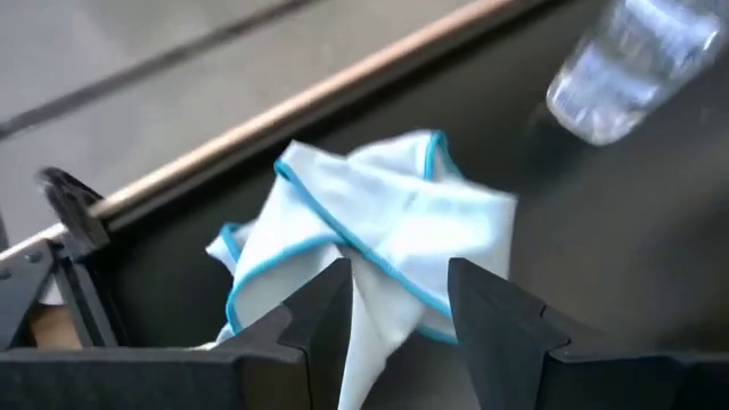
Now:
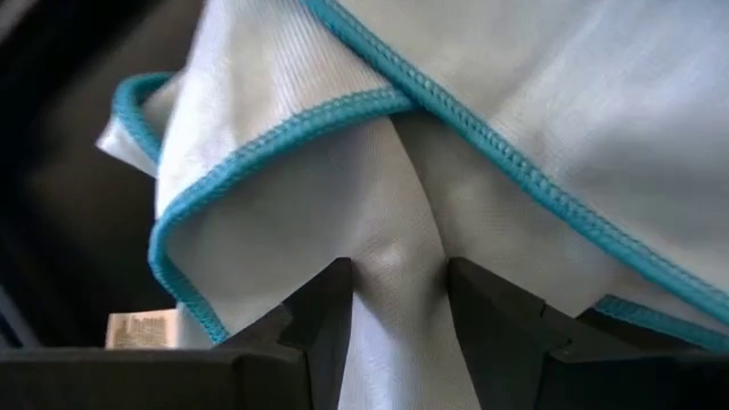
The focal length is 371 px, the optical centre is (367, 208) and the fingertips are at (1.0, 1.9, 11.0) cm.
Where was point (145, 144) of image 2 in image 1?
[233, 250]
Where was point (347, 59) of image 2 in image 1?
[322, 222]
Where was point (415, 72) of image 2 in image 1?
[347, 229]
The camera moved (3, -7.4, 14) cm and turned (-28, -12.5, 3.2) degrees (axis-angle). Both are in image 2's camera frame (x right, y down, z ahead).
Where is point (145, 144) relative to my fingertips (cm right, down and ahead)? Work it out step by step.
Match in image 1: (233, 250)
Lens distortion: small
With the camera's turn undone = (233, 250) rotated by (28, 12.5, -3.2) degrees = (312, 69)
Disparity in x = 312 - 145 = 167 px
Pixels from centre = 312 - 367 = -55 px
Depth = (focal length · move right - pixels from centre · move ahead) / disparity = (371 · 3 - (-55) · 14) / 167 = (1113 - (-770)) / 167 = 1883 / 167 = 11.3 cm
Right of the camera = (x - centre x) · depth / focal length = (145 - 367) · 11.3 / 371 = -6.8 cm
Down from the camera = (y - centre y) · depth / focal length = (144 - 208) · 11.3 / 371 = -1.9 cm
From the fingertips = (right, down, depth) - fingertips = (-6.8, -1.9, 11.3) - (1.0, 1.9, 11.0) = (-7.8, -3.8, 0.3) cm
Between the fingers? no
